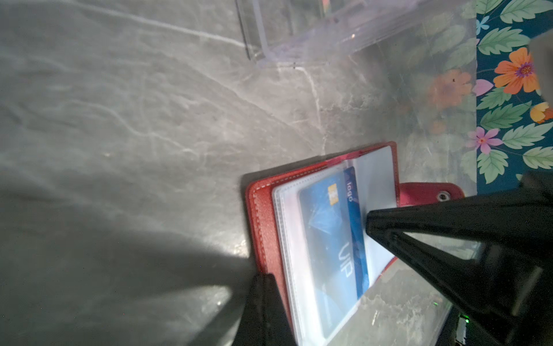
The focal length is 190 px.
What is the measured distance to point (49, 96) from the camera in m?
0.058

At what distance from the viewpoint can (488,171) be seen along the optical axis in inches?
19.13

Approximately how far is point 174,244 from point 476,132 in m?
0.650

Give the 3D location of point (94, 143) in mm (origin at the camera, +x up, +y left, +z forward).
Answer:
(9, 57, 64)

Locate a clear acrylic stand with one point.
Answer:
(299,29)

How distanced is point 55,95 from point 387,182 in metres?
0.195

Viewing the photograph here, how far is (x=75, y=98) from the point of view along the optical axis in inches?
2.41

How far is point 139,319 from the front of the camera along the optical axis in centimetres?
7.2

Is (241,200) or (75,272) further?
(241,200)

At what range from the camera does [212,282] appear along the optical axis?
0.088 metres

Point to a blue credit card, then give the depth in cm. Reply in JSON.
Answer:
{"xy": [326, 233], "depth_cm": 11.6}

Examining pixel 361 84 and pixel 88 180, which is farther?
pixel 361 84

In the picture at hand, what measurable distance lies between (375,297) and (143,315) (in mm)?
186

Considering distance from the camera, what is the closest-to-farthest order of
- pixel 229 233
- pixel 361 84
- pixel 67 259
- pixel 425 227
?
pixel 67 259, pixel 229 233, pixel 425 227, pixel 361 84

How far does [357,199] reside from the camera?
0.133 meters

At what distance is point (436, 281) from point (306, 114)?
0.115m

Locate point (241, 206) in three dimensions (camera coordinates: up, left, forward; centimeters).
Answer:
(-1.5, 1.3, 9.4)

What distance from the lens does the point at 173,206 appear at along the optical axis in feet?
0.254

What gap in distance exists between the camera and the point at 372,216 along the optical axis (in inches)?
5.28
